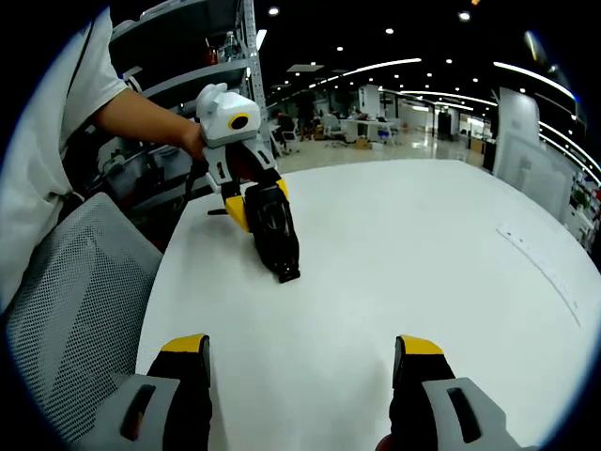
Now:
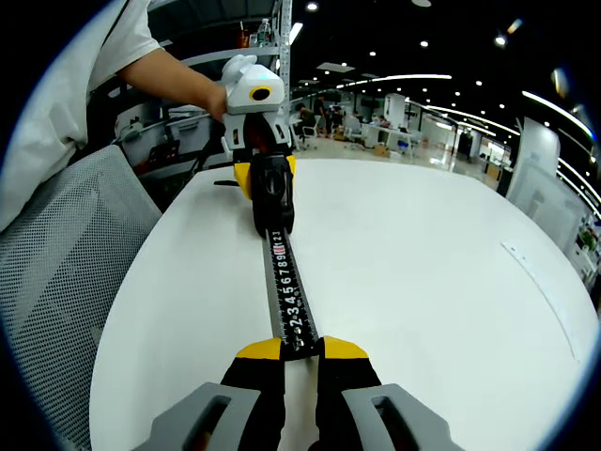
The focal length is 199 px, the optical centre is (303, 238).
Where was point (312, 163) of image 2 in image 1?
[300, 176]
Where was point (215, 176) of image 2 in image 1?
[207, 204]
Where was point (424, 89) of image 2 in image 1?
[396, 76]
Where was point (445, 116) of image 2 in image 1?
[420, 98]
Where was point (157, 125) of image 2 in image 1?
[138, 155]
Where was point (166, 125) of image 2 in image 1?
[148, 153]
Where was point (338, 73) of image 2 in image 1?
[309, 73]
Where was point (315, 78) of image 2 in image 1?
[287, 81]
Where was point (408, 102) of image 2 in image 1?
[381, 91]
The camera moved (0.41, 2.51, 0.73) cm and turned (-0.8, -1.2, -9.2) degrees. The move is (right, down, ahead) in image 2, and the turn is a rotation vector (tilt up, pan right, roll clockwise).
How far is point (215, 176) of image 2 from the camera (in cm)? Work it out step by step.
In image 1: (207, 204)
Lens distortion: too large to triangulate
Depth ≈ 45.0 cm
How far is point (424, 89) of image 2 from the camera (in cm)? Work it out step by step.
In image 1: (396, 76)
Lens distortion: too large to triangulate
Depth ≈ 361.4 cm
